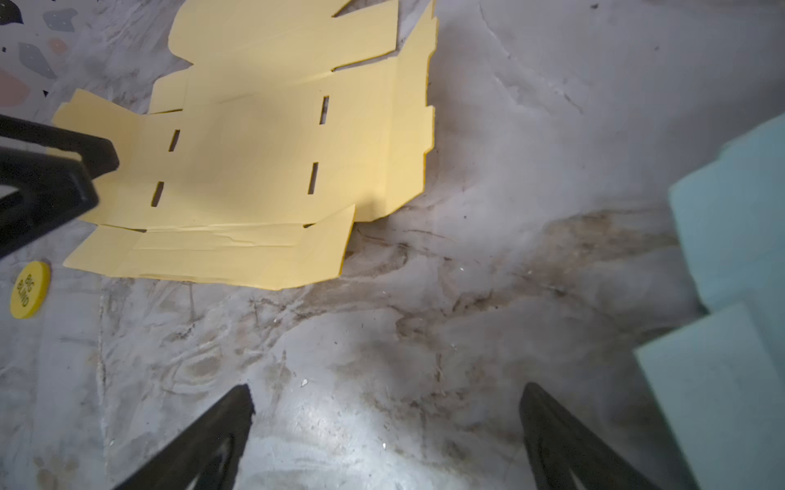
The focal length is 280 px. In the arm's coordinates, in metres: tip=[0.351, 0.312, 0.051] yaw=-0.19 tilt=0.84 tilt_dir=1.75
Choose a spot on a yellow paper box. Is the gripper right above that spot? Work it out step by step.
Yellow paper box: at (274, 143)
Going straight down, the gripper lands at: (411, 382)
Gap right in the picture ≈ -0.089 m
Gap up in the picture ≈ 0.136 m
Picture right, in the arm's axes = (cos(yaw), sin(yaw)) = (cos(-0.19), sin(-0.19)) = (0.982, -0.189)
Picture up, in the arm's axes = (-sin(yaw), cos(yaw)) = (0.189, 0.982)
Move = gap right × picture right + gap up × picture up = -0.089 × (0.982, -0.189) + 0.136 × (0.189, 0.982) = (-0.062, 0.150) m
Goal = tip + move = (0.351, 0.312) + (-0.062, 0.150) = (0.289, 0.462) m
Distance to move = √((-0.062)² + 0.150²) = 0.162 m
Lined up (within 0.02 m)? 0.162 ≥ 0.02, so no
